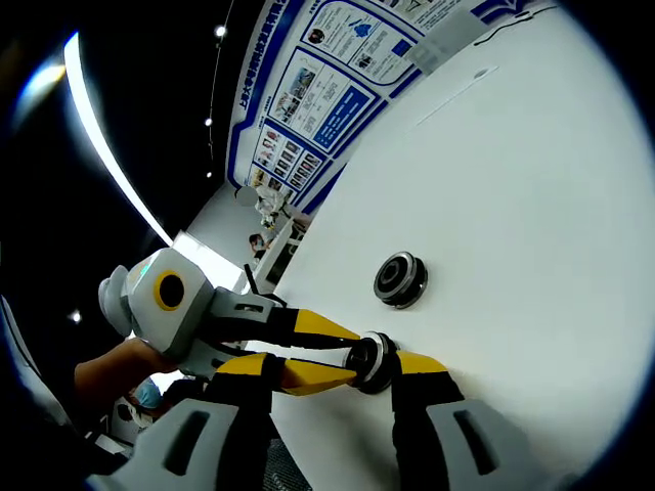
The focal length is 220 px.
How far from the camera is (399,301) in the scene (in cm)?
15.0

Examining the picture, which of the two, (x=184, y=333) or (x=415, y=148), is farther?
(x=415, y=148)

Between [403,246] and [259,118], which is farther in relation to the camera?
[259,118]

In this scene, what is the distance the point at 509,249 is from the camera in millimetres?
97

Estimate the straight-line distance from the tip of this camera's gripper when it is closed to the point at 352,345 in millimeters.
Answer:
20

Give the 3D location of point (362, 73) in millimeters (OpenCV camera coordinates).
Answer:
(301, -1758, 1554)

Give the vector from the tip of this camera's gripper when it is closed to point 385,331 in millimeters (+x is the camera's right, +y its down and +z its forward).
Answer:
(37, -1, 32)

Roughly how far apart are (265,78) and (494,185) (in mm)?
2824

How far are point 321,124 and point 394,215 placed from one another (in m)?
2.55

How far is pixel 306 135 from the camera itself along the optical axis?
2.53 metres

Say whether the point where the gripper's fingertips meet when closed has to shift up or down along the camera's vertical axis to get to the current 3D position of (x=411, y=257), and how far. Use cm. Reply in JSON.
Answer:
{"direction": "up", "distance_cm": 5.9}

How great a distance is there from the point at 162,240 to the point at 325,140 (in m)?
3.33

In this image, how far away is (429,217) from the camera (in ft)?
0.62

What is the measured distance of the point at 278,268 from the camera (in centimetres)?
230.4

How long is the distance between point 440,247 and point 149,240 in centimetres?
412.7

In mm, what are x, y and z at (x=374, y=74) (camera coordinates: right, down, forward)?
(406, -1726, 1527)

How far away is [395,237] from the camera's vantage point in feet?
0.74

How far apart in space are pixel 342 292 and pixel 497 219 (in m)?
0.19

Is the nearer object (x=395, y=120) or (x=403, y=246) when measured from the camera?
(x=403, y=246)

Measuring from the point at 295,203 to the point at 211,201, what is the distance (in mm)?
1867

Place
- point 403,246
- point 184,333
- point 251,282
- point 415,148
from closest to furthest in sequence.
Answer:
point 184,333
point 403,246
point 415,148
point 251,282

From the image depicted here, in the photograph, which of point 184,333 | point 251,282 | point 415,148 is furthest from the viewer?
point 251,282

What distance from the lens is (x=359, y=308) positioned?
0.680 feet

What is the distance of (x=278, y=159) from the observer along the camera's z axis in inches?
120.89

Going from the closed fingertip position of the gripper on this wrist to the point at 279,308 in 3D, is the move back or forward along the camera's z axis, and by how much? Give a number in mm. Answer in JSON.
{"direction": "forward", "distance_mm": 35}

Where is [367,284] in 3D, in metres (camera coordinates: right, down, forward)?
(0.037, 0.033, 0.221)

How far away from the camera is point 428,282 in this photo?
5.81 inches
